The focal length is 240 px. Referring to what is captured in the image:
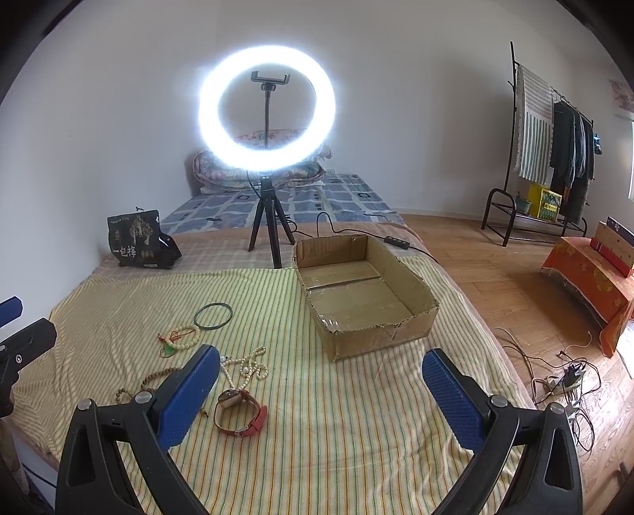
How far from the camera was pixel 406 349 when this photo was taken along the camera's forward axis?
32.7 centimetres

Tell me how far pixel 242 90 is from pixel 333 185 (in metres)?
0.98

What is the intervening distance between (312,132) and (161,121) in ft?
2.93

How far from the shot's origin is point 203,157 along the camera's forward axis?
42.41 inches

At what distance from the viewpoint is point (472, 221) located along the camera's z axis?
1.81 meters

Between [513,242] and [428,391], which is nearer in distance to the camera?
[428,391]

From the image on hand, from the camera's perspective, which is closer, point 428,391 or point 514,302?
point 428,391

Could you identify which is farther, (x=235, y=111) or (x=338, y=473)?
(x=235, y=111)

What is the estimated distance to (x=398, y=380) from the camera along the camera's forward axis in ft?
0.93

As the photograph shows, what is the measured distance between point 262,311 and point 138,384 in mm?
243

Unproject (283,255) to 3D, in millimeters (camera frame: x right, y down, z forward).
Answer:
(-85, -48, 575)

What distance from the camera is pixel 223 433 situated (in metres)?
0.22

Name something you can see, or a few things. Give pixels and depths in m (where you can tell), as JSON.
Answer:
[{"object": "tripod", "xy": [268, 190], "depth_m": 0.486}, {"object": "pearl strand", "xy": [246, 367]}, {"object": "green pendant", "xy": [168, 350], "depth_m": 0.314}, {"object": "dark green bangle", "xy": [213, 315]}, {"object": "red-strapped watch", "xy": [240, 412], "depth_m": 0.247}, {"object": "open cardboard box", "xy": [365, 293], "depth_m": 0.434}]

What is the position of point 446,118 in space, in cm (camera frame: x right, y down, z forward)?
(98.3, -121.3, 140.4)

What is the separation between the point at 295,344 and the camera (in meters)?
0.34

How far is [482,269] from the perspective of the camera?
1.15m

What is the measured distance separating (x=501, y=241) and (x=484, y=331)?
1639 mm

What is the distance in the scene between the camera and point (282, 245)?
0.62 meters
